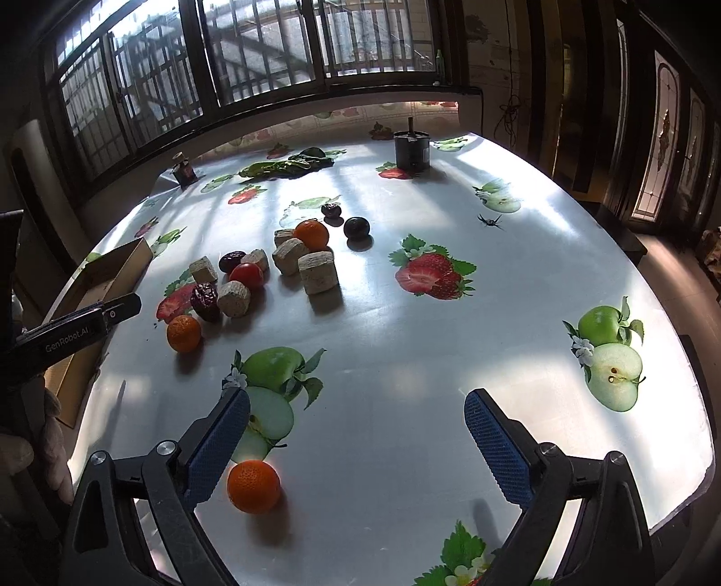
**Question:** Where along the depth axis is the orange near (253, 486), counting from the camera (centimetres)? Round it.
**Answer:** 11

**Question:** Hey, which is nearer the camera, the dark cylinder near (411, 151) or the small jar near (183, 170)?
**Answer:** dark cylinder

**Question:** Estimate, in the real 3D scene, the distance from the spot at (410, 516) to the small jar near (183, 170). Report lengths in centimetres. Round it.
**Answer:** 85

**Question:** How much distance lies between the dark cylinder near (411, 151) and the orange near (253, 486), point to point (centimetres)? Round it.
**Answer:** 45

